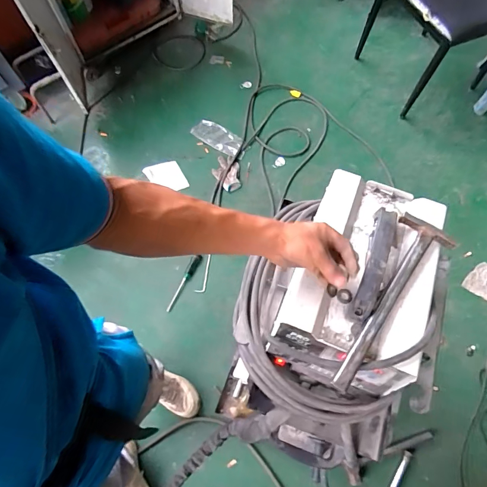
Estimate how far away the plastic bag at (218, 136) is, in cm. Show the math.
Edges: (193, 126), (237, 151)
Physical size ≈ 23.8 cm
Size in pixels = √((237 - 193)² + (151 - 126)²) = 51 px
Focal length ≈ 350 px
Distance = focal length · physical size / size in pixels = 350 · 23.8 / 51 = 163.3 cm
